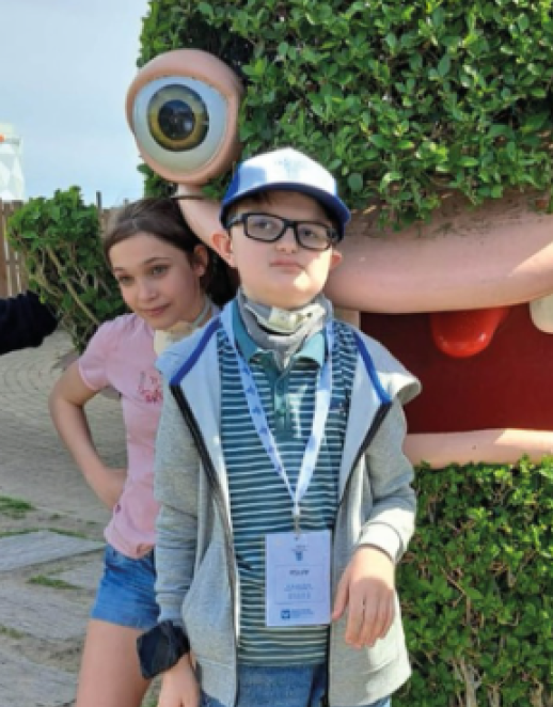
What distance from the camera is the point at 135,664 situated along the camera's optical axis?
2467mm

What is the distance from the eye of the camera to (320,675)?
2027 mm

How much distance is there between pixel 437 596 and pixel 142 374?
32.9 inches

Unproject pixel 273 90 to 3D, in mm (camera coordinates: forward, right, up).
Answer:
(2255, -4, 512)

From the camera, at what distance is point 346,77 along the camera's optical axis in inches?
86.4

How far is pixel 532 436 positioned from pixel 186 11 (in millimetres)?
1149

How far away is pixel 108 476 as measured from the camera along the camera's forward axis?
2.63 meters

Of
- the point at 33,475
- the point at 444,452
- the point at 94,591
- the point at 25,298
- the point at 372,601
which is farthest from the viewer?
the point at 33,475

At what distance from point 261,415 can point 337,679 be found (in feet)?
1.63

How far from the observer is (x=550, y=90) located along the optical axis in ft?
7.15

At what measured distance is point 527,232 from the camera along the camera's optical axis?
2.17 m

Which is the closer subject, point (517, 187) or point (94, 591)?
point (517, 187)

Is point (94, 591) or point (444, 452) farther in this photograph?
point (94, 591)

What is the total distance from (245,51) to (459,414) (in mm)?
877

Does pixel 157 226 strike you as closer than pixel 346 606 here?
No

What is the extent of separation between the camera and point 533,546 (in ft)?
7.22

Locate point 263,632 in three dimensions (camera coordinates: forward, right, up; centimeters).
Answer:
(197, -2, -50)

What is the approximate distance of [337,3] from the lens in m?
2.23

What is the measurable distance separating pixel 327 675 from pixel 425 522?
1.35 ft

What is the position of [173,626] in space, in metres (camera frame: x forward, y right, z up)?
(1.99, -0.19, -0.49)

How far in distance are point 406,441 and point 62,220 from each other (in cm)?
113

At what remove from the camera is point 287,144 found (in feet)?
7.32

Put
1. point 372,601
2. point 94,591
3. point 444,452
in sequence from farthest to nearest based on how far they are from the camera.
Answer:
point 94,591
point 444,452
point 372,601
